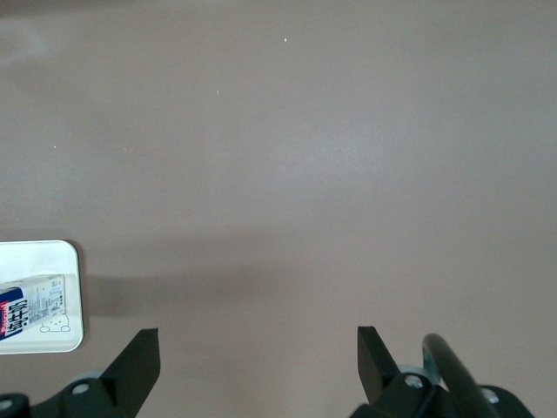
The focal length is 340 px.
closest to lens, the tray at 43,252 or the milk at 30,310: the milk
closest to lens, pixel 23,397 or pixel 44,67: pixel 23,397
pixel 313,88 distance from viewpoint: 62.2 cm
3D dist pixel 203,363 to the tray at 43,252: 37.6 cm
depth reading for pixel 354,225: 63.9 cm
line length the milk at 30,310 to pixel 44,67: 44.2 cm
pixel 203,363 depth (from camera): 66.1 cm
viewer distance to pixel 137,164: 63.6 cm
